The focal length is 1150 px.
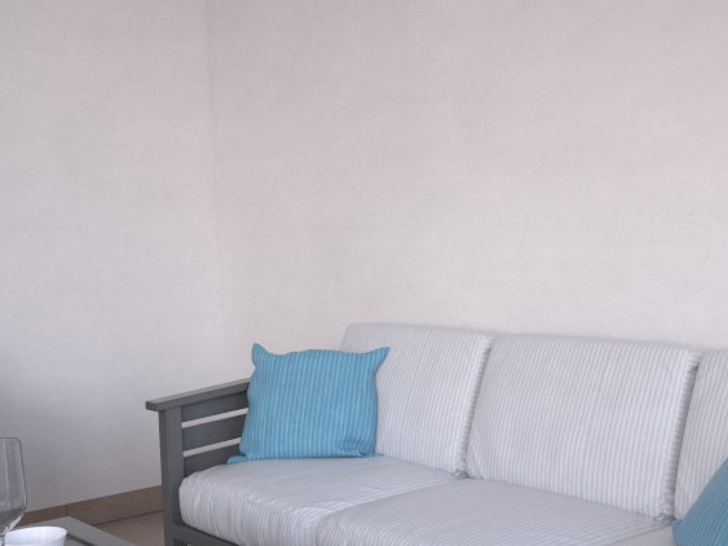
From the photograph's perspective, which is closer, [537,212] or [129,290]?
[537,212]

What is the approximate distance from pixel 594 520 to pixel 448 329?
89cm

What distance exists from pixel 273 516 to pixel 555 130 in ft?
4.20

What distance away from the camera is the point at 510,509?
2.64 metres

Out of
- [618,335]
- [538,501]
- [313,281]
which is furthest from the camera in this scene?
[313,281]

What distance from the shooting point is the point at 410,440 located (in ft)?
10.6

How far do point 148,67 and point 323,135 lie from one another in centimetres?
88

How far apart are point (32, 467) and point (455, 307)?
1720 millimetres

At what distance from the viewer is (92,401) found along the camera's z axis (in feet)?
14.2

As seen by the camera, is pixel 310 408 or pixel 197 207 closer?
pixel 310 408

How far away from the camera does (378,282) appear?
3820 mm

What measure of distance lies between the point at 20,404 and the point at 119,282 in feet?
1.89

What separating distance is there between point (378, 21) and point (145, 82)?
114 centimetres

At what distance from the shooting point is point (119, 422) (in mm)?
4384

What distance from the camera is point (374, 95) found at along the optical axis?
148 inches

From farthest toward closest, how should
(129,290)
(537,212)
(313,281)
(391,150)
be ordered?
(129,290)
(313,281)
(391,150)
(537,212)

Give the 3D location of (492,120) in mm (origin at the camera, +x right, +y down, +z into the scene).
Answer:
(375, -445, 3341)

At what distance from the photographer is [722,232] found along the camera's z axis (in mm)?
2752

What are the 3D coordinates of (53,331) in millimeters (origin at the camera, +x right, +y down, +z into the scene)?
(-1137, 214, 4219)

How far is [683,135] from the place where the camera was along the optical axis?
2.82 m

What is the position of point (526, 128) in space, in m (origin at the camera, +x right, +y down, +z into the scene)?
(0.46, -0.41, 3.23)

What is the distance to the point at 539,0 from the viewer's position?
10.4ft

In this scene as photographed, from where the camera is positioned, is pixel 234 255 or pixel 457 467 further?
pixel 234 255
